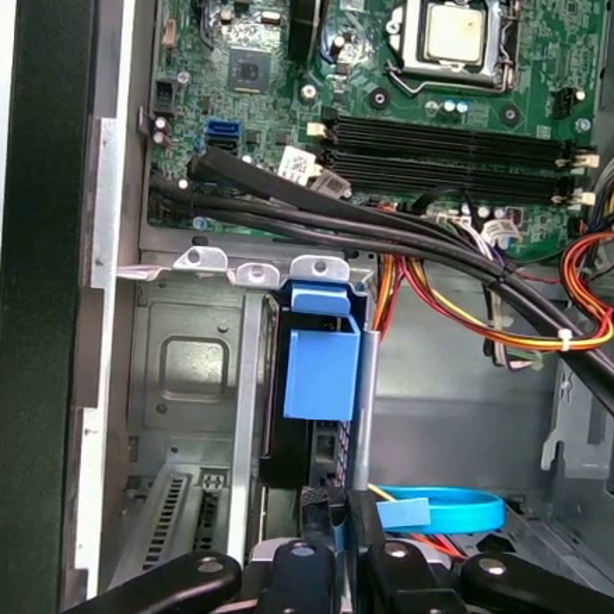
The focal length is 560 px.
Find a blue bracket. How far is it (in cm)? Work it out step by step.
Pixel: (322, 369)
Endpoints: (319, 418), (328, 284)
Span in the image = sqrt((328 - 319)^2 + (418 - 284)^2) = 134 px
Physical span: about 3.9 cm
Depth = focal length * physical span / span in the image = 560 * 3.9 / 134 = 16.3 cm
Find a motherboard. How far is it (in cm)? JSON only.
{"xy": [375, 76], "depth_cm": 30.1}
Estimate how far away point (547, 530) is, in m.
0.309
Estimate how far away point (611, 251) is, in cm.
32.2
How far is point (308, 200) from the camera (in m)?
0.231
